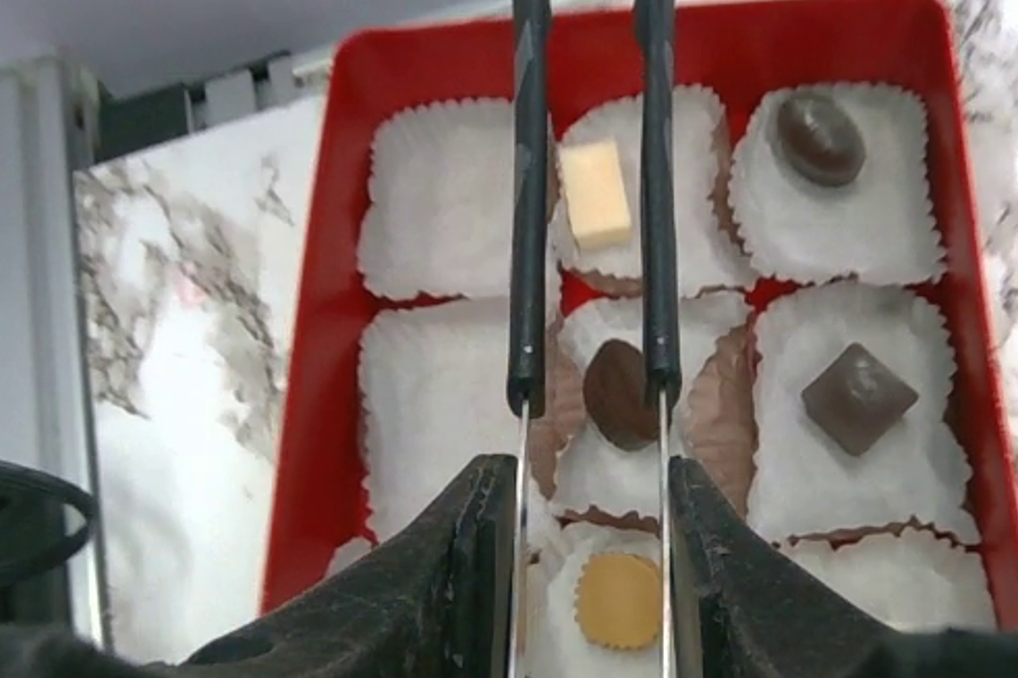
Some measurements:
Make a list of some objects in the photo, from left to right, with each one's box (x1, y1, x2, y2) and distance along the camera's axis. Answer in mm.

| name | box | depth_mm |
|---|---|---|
| white paper liner | [359, 301, 520, 541] | 309 |
| white paper liner | [359, 97, 514, 299] | 315 |
| white paper liner | [549, 87, 757, 296] | 303 |
| white paper liner | [552, 290, 748, 518] | 288 |
| white chocolate candy | [560, 139, 632, 251] | 313 |
| round tan candy | [576, 552, 661, 651] | 266 |
| brown chocolate candy | [583, 340, 659, 452] | 291 |
| white paper liner | [730, 83, 945, 284] | 305 |
| white paper liner | [748, 282, 979, 545] | 282 |
| brown chocolate candy | [773, 91, 867, 189] | 310 |
| white paper liner | [784, 529, 995, 630] | 264 |
| brown chocolate candy | [802, 344, 918, 456] | 278 |

